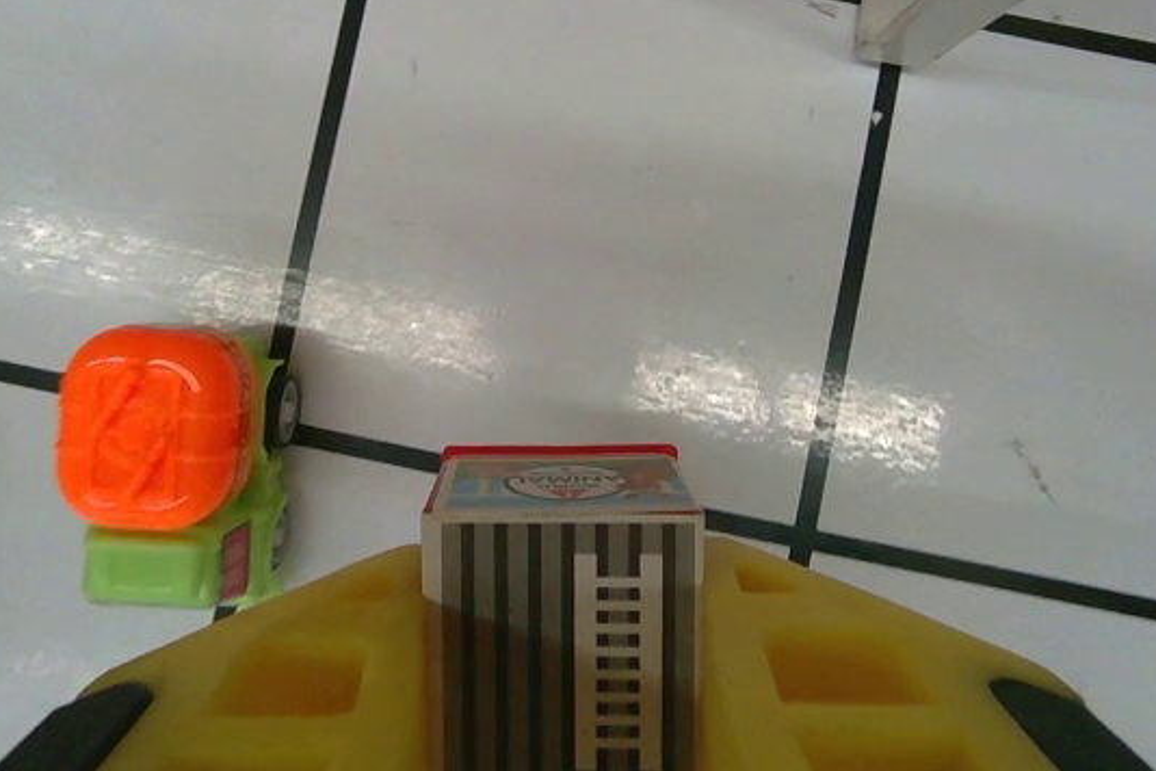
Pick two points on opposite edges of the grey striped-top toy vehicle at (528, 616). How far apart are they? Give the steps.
True span ≈ 2.4 cm
Opposite edges: (425, 616), (698, 616)
Span in the image = 698 − 425 = 273 px
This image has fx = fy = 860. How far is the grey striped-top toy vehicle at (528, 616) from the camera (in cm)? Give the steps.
Distance = focal length × true span / span in the image = 860 × 2.4 / 273 = 7.6 cm
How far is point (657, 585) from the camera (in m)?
0.078
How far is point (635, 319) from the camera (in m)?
0.156
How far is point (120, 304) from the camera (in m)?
0.158
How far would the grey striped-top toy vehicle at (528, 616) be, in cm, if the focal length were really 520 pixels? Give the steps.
Distance = focal length × true span / span in the image = 520 × 2.4 / 273 = 4.6 cm
